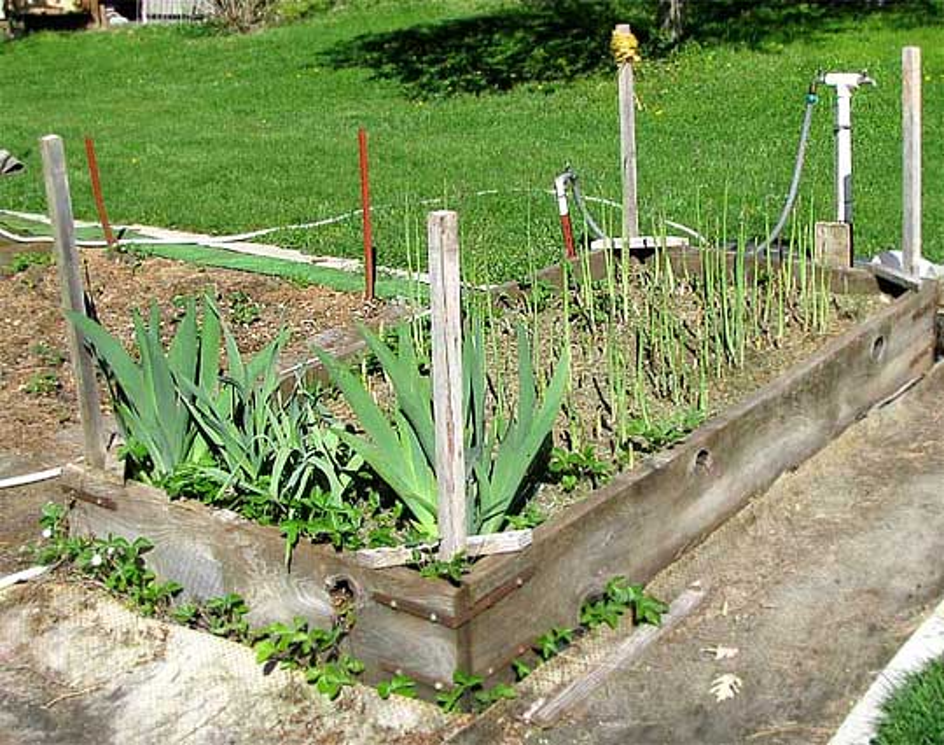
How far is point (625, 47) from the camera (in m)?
6.598
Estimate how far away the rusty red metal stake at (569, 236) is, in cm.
714.1
